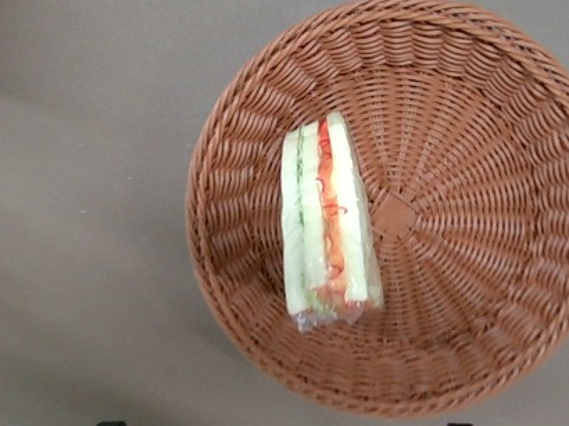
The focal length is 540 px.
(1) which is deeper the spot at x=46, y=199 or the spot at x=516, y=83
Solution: the spot at x=46, y=199
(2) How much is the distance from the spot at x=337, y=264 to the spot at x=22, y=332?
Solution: 0.309 m
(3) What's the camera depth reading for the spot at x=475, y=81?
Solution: 0.385 m
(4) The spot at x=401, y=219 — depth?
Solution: 0.403 m
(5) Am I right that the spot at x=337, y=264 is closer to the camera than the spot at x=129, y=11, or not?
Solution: yes
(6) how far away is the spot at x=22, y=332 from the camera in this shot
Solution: 0.472 m
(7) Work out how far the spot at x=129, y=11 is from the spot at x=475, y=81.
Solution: 0.262 m
